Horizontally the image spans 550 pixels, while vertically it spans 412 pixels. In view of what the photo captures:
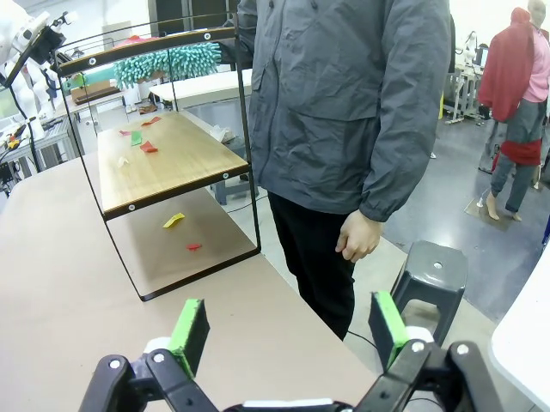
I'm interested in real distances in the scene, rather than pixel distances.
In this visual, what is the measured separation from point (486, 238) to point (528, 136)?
746mm

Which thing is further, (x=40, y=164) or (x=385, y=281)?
(x=40, y=164)

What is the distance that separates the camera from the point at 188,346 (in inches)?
4.30

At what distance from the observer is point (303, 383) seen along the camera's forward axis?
31.9cm

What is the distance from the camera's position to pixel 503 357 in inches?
11.75

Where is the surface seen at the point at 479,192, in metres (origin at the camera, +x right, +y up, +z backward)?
(1.679, 0.181, -2.164)

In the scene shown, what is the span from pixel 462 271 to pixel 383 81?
2.894 ft

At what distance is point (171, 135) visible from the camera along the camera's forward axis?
552 mm

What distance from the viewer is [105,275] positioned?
0.473 meters

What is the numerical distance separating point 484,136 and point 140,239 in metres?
4.198

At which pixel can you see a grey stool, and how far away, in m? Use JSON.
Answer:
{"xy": [434, 270], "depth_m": 1.033}

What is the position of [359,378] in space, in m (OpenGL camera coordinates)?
(0.098, -0.191, -0.316)

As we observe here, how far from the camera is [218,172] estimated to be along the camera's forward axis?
403 millimetres

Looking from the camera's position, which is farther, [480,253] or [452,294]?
[480,253]

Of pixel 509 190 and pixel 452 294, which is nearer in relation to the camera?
pixel 452 294

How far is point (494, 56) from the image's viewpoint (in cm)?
141.7

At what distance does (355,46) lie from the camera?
0.459m

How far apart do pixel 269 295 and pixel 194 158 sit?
0.757 feet
